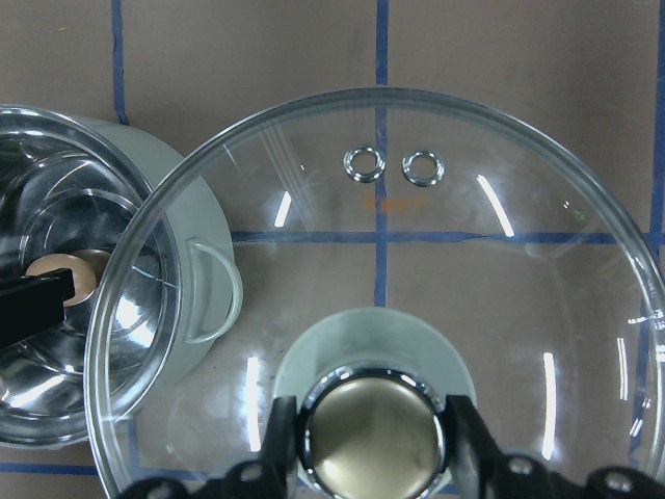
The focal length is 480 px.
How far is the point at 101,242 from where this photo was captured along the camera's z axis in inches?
16.41

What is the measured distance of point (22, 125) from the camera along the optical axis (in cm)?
32.9

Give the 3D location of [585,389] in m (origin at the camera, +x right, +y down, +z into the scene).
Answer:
(0.214, 0.119, 0.412)

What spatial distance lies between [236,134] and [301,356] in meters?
0.10

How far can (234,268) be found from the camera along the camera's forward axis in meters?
0.34

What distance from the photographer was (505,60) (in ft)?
1.36

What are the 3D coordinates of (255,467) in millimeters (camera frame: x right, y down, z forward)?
(-18, 50, 111)

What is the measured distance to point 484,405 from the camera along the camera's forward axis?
1.435ft

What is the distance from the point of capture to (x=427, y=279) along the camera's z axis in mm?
437

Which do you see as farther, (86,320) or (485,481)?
(86,320)

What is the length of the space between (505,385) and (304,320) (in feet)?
0.62

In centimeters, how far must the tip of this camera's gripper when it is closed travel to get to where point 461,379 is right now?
3.5

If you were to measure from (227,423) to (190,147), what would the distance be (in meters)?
0.25

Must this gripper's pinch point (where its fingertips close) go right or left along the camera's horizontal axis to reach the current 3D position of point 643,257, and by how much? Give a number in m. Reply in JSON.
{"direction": "right", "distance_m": 0.114}

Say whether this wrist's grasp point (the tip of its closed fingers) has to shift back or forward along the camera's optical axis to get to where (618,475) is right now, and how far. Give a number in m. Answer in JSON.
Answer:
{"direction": "back", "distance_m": 0.058}

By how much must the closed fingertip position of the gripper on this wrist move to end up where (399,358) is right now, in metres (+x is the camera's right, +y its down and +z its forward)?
(0.010, -0.021, 0.004)

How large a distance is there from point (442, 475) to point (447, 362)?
38 mm

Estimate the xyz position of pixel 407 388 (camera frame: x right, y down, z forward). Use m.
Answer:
(0.022, 0.041, 0.144)

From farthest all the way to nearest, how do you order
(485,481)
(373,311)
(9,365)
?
(9,365) > (373,311) > (485,481)

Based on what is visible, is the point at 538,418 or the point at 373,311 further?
the point at 538,418

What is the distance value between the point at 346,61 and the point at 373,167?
0.343 feet

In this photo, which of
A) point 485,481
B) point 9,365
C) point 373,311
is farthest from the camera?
point 9,365

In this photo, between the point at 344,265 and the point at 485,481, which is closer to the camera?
the point at 485,481

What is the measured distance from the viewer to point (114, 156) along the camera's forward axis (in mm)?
320

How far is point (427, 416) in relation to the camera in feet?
0.46

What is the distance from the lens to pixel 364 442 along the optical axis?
0.466 ft
